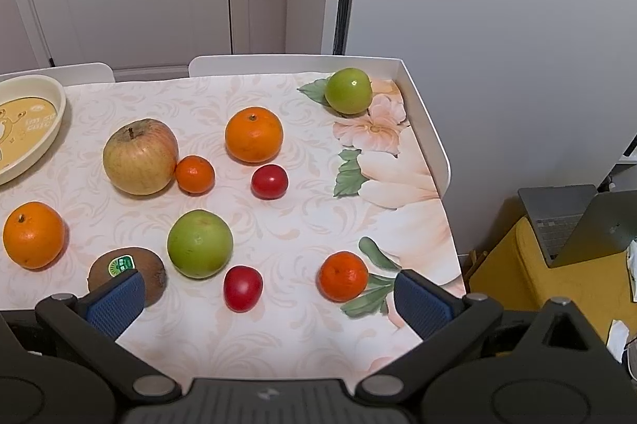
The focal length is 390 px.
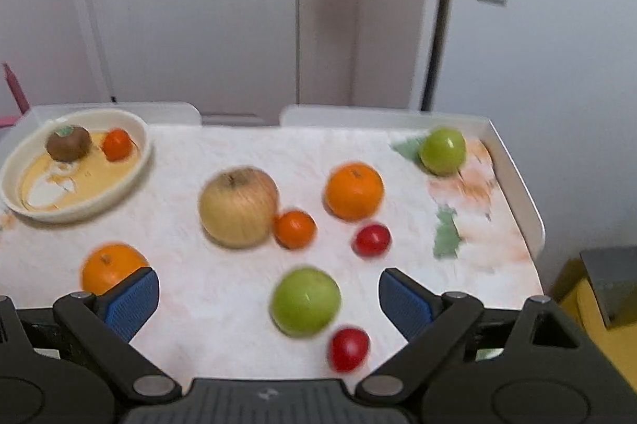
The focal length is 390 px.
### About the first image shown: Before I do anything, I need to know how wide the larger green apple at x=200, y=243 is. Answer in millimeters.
53 mm

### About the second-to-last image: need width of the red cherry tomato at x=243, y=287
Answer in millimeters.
29 mm

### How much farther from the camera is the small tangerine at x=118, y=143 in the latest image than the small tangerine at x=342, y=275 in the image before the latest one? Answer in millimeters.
151 mm

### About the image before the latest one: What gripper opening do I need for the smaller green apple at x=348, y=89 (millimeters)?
53 mm

